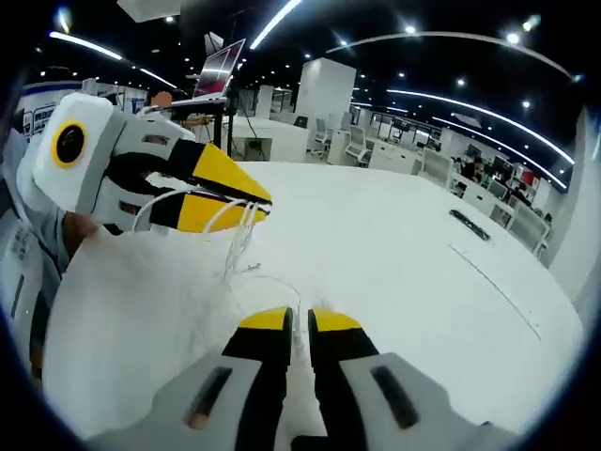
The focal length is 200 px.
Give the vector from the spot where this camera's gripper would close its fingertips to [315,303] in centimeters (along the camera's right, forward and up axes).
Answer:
(0.4, 4.3, -1.7)

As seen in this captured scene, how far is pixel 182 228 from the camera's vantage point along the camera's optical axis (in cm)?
11.2

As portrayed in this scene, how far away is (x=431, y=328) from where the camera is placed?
0.149 metres

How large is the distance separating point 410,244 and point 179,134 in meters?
0.328

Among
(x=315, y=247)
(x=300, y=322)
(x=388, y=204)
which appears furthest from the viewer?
(x=388, y=204)

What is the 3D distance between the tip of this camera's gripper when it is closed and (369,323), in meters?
0.069

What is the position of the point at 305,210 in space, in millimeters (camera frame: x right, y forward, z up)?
(10, 323, 21)

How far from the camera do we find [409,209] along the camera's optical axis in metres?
0.416

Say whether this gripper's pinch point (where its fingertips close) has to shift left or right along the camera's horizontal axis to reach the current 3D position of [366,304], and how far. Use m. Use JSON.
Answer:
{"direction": "right", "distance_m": 0.054}

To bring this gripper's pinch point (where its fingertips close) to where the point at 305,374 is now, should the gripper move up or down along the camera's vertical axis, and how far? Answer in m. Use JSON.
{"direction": "down", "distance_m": 0.053}

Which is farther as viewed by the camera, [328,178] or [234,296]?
[328,178]

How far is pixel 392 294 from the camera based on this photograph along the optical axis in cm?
18.9

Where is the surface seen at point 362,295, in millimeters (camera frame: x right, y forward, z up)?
(65, 185, -73)

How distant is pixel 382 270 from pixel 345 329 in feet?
0.503

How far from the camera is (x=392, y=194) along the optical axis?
1.573 ft

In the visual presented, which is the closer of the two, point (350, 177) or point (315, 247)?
point (315, 247)

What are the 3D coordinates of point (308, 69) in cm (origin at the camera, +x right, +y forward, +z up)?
(22.0, 382.7, 381.6)

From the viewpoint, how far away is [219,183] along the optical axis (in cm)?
11.8

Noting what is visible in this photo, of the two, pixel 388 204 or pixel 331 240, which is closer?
pixel 331 240

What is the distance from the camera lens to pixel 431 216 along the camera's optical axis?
0.404m

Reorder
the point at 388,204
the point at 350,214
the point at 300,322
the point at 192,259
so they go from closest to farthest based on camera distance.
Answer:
1. the point at 300,322
2. the point at 192,259
3. the point at 350,214
4. the point at 388,204

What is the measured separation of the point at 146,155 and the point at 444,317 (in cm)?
31.8

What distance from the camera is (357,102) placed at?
17.289 ft

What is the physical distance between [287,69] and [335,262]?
19.612 ft

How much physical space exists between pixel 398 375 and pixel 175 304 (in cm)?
17.1

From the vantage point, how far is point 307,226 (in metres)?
0.282

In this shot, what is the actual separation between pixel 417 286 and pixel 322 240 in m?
0.138
